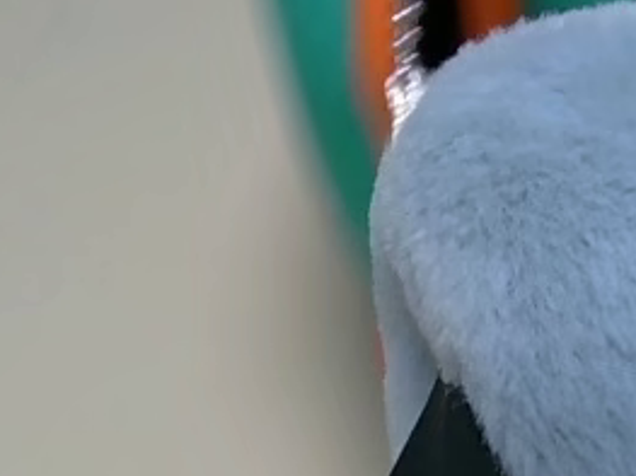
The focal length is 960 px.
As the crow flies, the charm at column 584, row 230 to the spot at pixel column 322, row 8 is 10.2 cm.
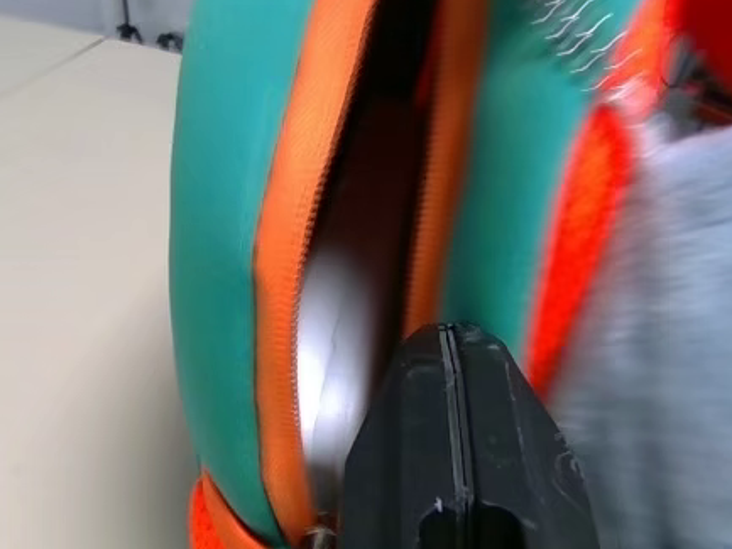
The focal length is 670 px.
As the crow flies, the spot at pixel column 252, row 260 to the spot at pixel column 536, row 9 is 7.0 cm.
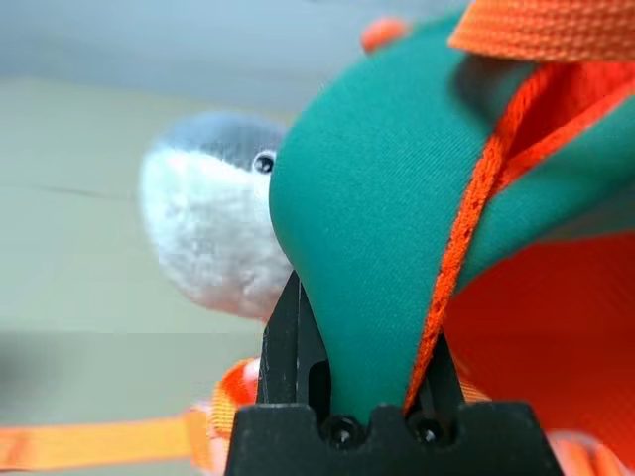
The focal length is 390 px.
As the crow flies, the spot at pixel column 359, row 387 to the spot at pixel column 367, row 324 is 1.3 cm.
